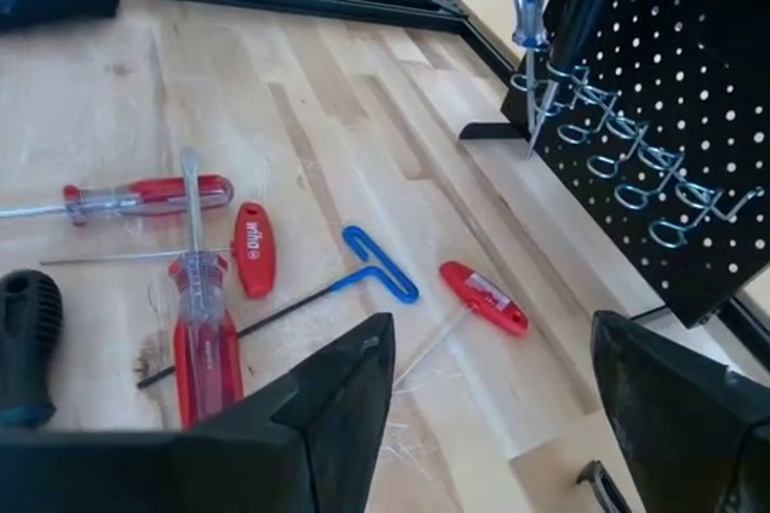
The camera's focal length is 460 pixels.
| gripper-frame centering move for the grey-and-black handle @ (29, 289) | 22.0cm to the left, then 4.2cm down |
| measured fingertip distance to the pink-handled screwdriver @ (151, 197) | 28.3cm |
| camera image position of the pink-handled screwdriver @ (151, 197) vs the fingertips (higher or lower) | higher |
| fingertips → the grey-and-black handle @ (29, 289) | 25.0cm |
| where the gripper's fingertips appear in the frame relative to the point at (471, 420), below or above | above |
